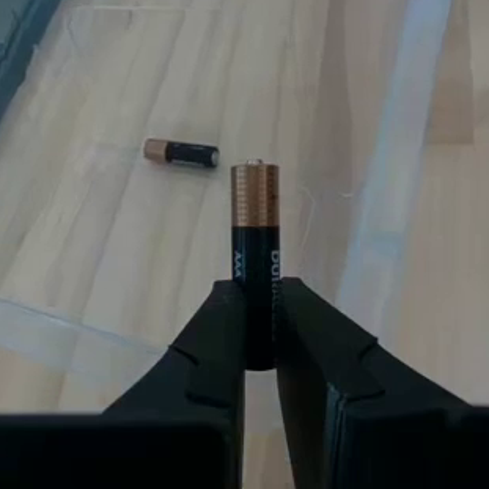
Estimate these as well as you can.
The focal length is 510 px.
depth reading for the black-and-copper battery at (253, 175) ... 11 centimeters
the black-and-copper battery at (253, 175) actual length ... 4 centimeters
